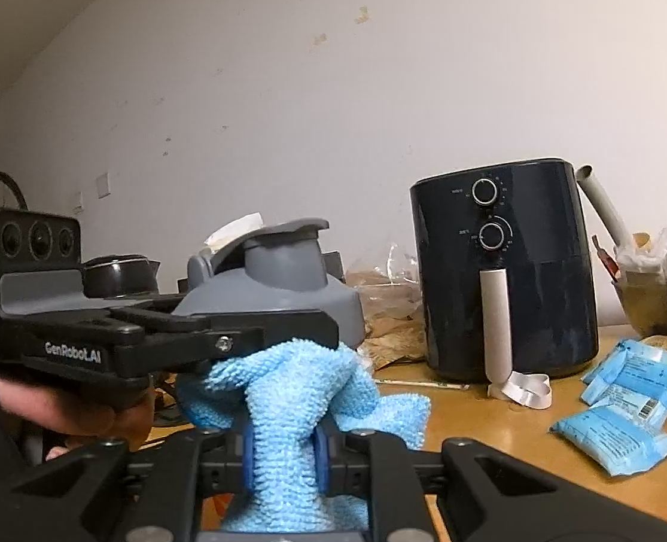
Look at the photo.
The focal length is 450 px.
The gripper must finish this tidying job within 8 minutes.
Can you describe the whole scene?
A gripper holds a fluffy light blue cloth over a wooden table, with a hand and other gripper equipment on the left. Behind it are a black air fryer, a grey plastic object, some plastic bags and blue packets. A plain, slightly marked white wall fills the background.
Is distance camera to the point at [133, 261] smaller than 170cm? Answer yes or no.
yes
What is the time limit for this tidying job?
The time limit is 8 minutes.
Which is farther out, the point at [174, 228] or the point at [626, 215]?
the point at [174, 228]
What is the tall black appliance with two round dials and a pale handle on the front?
It looks like an air fryer.
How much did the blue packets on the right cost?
I can't tell what the blue packets cost from this photo.
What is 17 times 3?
It's 51.
How far is the cloth at [288, 395] from where the picture was taken in cm?
11.7cm
